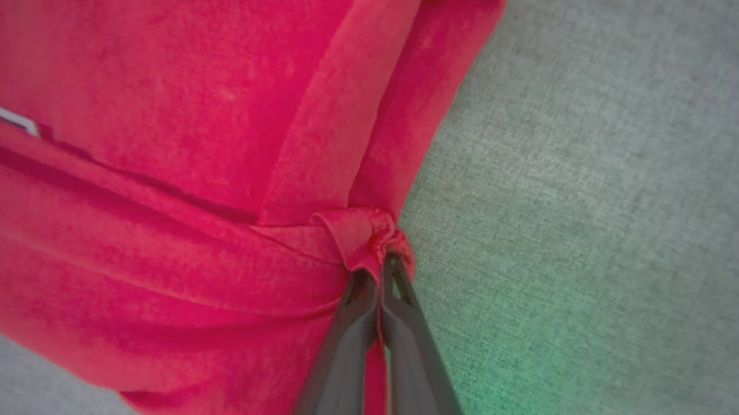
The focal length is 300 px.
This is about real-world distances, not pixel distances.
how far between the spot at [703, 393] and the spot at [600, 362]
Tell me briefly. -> About 36 millimetres.
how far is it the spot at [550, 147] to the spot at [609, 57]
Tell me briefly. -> Around 31 millimetres.
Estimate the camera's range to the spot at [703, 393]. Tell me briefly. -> Approximately 81 millimetres.
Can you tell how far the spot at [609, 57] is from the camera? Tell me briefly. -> I'd estimate 85 millimetres.
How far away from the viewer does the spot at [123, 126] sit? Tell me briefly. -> 100 millimetres, roughly.
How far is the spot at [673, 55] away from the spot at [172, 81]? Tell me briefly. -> I'd say 151 millimetres.
